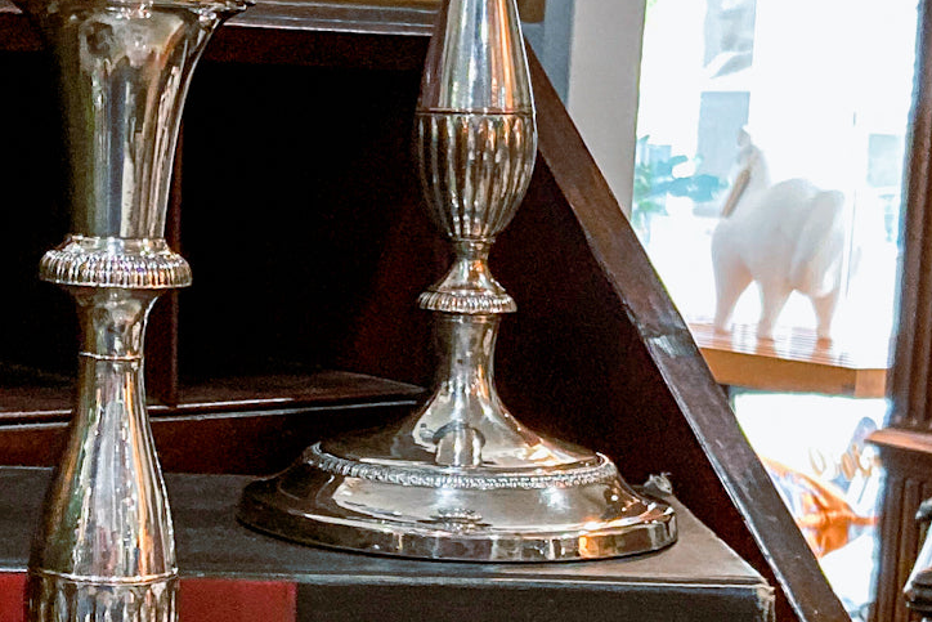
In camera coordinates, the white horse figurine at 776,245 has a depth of 223 centimetres.
